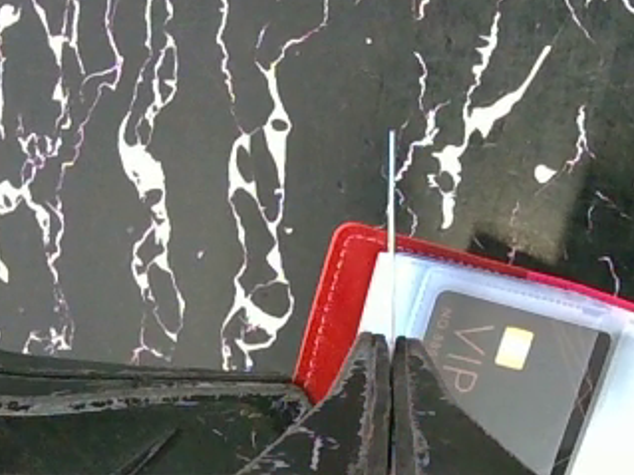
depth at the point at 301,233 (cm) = 27.5
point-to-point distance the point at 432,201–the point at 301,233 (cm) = 5.0
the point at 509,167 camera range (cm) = 23.8
